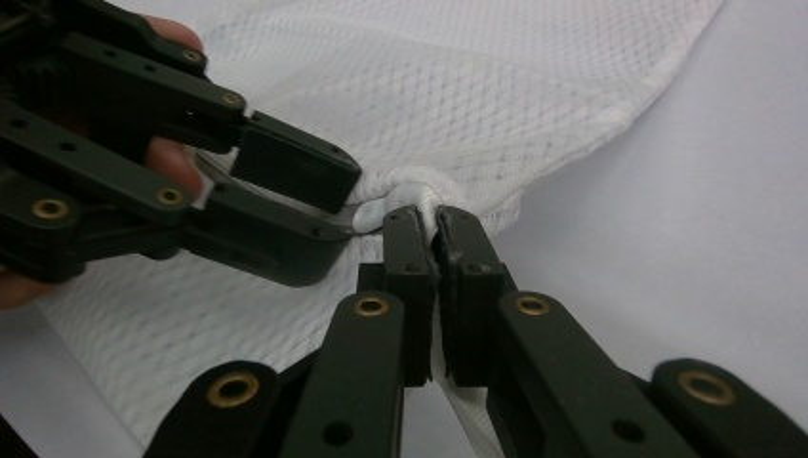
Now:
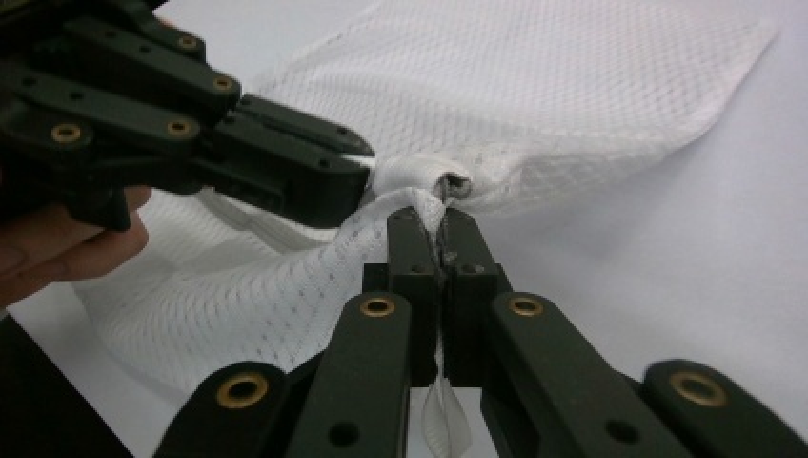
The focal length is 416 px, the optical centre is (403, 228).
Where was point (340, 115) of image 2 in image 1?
[302, 63]
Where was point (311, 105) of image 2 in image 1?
[267, 51]
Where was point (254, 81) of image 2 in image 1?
[204, 22]
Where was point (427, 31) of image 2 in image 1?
out of view
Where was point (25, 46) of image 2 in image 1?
moved
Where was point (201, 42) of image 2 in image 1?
moved
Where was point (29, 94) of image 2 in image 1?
moved
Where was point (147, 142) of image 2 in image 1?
moved
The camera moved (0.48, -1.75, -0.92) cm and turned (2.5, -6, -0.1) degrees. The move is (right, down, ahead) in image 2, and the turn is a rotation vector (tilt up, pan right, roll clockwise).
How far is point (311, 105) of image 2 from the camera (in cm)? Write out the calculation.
In image 1: (267, 51)
Lens distortion: small
With the camera's turn undone = (267, 51) rotated by (-2.5, 6, 0.1) degrees = (316, 76)
Shift in y = 76 - 105 = -29 px
Pixels from centre = 76 - 228 = -152 px
Depth = (focal length × move down - pixels from centre × move ahead) / shift = (416 × (-1.75) - (-152) × (-0.92)) / (-29) = (-728 - 139.84) / (-29) = -867.84 / (-29) = 29.9 cm
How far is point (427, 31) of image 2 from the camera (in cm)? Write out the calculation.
In image 1: out of view, so can't triangulate
Estimated depth ≈ 32.4 cm
